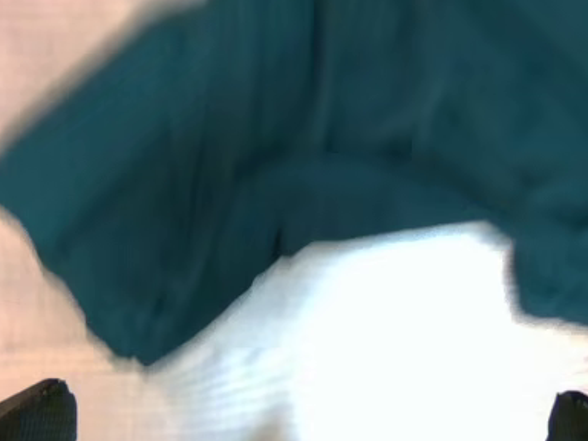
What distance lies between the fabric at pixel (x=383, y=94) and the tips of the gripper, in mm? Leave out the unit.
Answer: 238
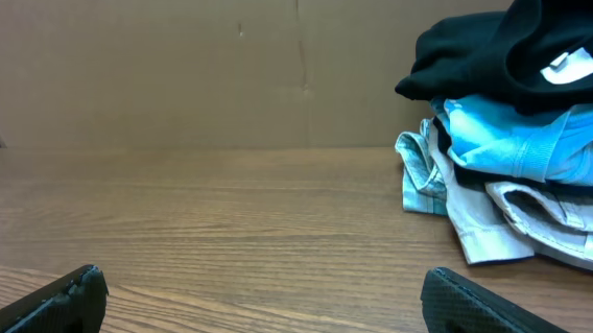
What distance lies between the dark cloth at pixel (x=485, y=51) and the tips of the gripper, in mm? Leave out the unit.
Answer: 311
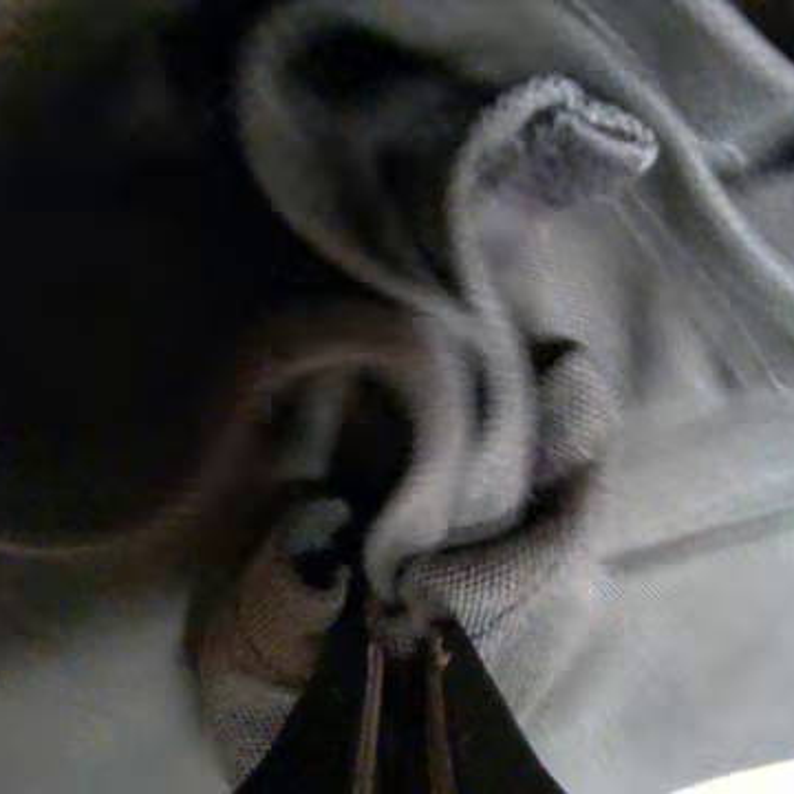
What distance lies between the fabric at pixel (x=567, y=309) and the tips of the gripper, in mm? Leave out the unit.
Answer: 54
